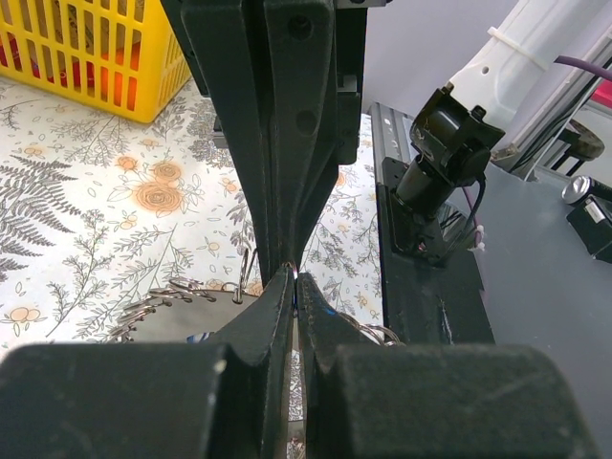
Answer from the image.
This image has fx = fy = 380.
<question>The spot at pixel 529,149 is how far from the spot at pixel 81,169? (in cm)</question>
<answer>Around 71.1 cm.</answer>
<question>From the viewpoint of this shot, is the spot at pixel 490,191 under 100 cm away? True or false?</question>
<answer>True.</answer>
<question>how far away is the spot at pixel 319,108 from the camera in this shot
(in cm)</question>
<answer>Around 13.7 cm.</answer>
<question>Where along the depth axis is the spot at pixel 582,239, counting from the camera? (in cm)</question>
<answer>Around 59.4 cm.</answer>
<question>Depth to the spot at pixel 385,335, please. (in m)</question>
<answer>Around 0.335 m.</answer>
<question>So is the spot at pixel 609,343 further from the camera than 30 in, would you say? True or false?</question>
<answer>False.</answer>
